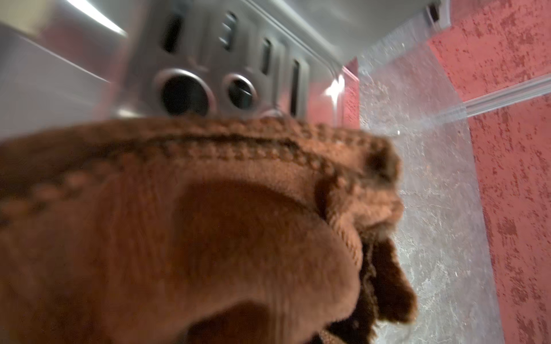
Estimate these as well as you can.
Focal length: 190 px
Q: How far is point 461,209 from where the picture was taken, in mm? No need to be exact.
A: 376 millimeters
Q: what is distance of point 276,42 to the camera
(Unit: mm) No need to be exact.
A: 102 millimeters
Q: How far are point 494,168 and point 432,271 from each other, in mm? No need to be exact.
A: 520 millimeters
